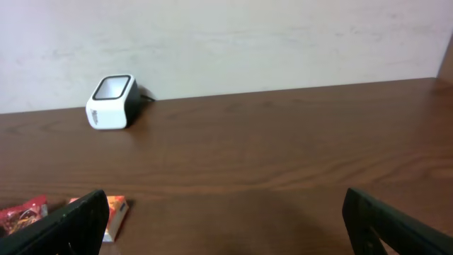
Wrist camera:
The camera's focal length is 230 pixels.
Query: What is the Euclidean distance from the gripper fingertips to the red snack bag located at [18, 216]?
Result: About 12 in from the red snack bag located at [18, 216].
